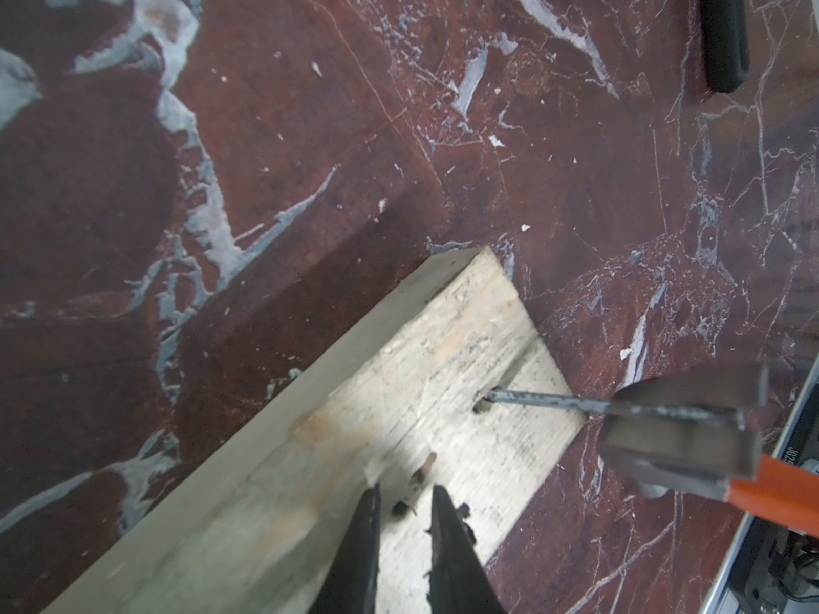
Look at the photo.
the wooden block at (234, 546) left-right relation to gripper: left
